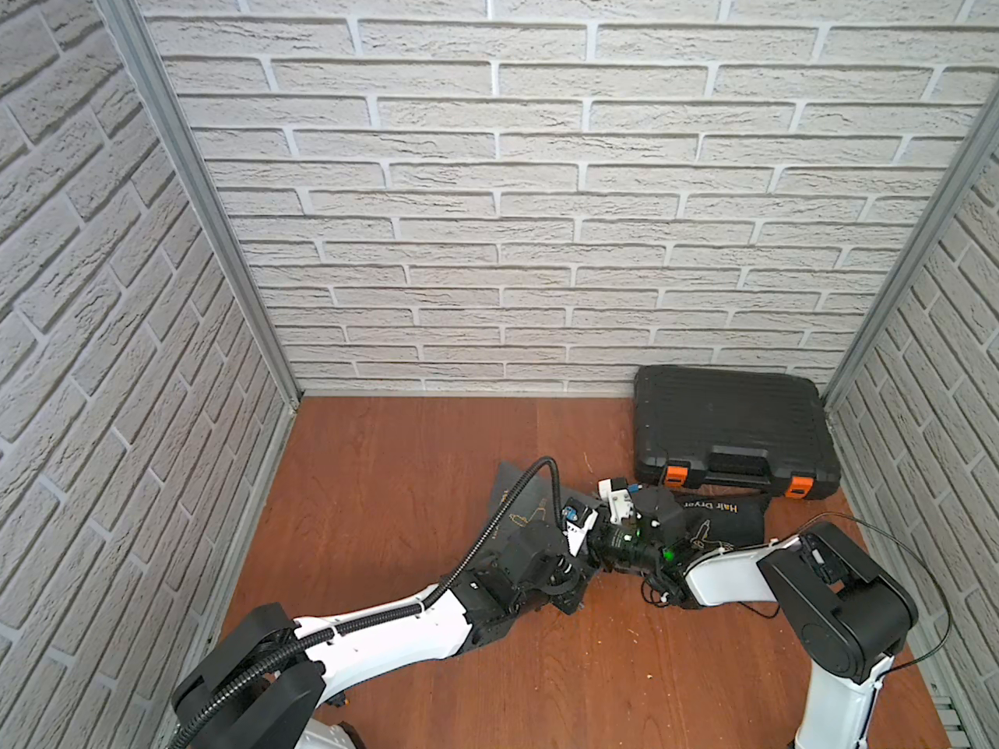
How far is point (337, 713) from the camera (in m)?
0.83
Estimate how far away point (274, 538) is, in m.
1.01
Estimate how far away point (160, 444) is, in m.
0.83
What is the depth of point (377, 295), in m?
1.08
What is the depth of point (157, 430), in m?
0.82
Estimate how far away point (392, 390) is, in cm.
126.6
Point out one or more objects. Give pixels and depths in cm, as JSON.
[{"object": "black plastic tool case", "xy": [777, 420], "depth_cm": 112.5}]
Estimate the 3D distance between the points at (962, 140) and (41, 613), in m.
1.38
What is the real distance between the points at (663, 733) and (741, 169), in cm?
86.8
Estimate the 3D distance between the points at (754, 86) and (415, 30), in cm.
47.7
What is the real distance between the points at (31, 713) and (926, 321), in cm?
137.9
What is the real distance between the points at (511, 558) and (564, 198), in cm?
62.1
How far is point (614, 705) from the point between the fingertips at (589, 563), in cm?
21.3
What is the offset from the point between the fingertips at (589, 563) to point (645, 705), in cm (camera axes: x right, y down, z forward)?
8.1, 20.8, -0.7
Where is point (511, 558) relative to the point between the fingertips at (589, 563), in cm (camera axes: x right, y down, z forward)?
-10.8, -4.5, -20.1
